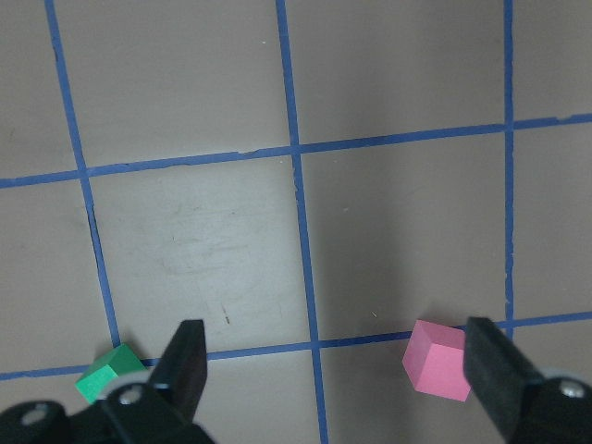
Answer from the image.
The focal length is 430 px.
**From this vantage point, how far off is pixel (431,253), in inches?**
roughly 19.5 in

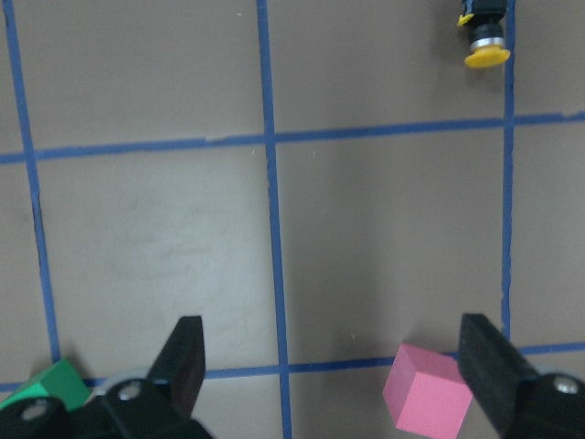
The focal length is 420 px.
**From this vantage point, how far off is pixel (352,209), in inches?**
roughly 16.7 in

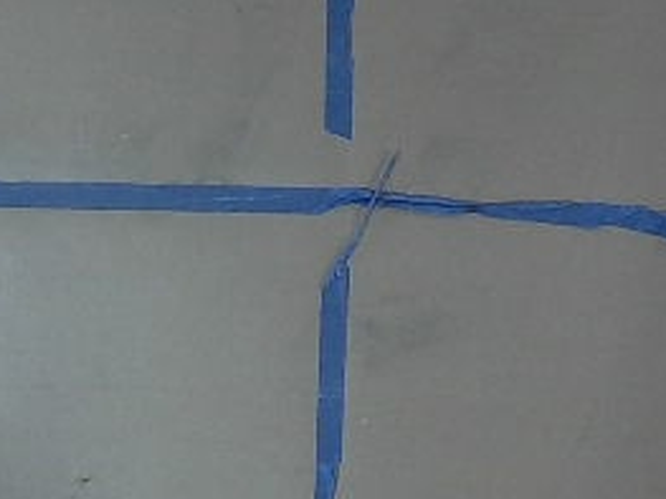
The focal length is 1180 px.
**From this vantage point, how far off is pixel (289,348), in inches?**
roughly 17.4 in

